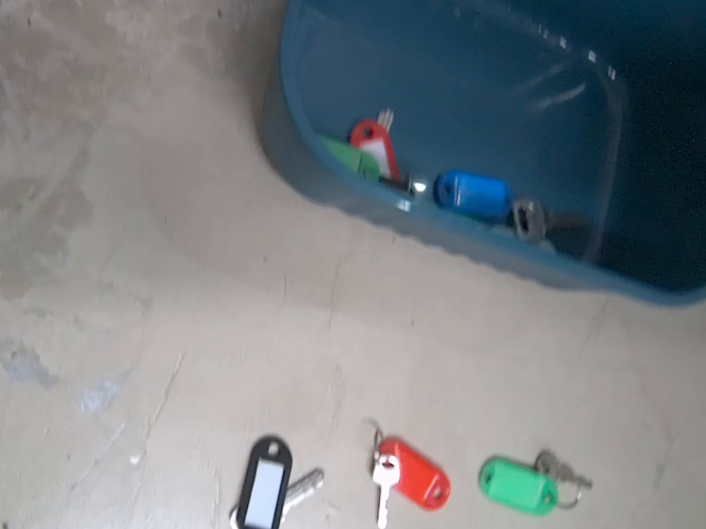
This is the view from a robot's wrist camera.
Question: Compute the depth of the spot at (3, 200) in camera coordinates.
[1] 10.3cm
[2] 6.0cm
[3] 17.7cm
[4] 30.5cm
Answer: [3]

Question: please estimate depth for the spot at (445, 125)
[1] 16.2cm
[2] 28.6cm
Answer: [2]

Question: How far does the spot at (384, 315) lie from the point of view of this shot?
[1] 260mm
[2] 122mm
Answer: [1]

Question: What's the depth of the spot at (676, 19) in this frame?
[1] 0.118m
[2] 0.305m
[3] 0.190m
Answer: [2]

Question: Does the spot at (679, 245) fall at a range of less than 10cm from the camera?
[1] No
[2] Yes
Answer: [1]

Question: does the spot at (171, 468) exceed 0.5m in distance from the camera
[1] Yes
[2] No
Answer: [2]

